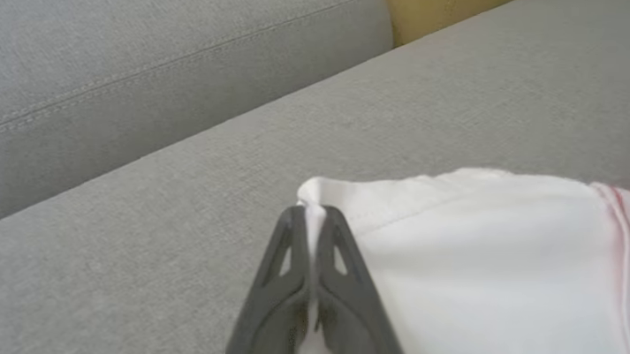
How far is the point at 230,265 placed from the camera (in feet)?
0.652

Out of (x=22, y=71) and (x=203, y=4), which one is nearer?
(x=22, y=71)

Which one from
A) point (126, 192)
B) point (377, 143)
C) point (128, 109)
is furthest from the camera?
point (128, 109)

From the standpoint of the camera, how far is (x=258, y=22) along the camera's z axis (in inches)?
16.37

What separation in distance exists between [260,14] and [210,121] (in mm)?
116

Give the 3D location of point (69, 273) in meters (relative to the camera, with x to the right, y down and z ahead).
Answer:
(-0.113, 0.044, 0.195)

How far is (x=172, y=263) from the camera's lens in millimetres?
199

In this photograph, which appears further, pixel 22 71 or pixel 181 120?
pixel 181 120

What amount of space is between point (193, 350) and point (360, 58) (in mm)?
409

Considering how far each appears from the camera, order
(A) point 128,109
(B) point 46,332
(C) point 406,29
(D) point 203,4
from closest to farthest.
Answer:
(B) point 46,332 < (A) point 128,109 < (D) point 203,4 < (C) point 406,29

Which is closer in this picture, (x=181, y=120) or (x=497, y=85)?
(x=497, y=85)

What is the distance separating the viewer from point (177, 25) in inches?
15.03

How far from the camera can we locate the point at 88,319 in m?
0.179

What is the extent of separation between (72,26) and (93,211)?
20.7 cm

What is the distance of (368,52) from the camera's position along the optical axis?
20.41 inches

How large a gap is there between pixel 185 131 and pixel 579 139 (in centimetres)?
30.5

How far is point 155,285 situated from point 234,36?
27.7 cm

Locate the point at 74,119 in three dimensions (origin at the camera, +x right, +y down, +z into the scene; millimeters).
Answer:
(-188, -45, 333)

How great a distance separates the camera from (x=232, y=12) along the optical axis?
1.336 feet

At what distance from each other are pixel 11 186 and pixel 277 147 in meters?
0.213

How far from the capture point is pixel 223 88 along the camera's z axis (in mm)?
402

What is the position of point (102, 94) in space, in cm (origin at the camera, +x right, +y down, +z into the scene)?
(-17.0, -6.7, 34.3)

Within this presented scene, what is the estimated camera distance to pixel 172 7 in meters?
0.388
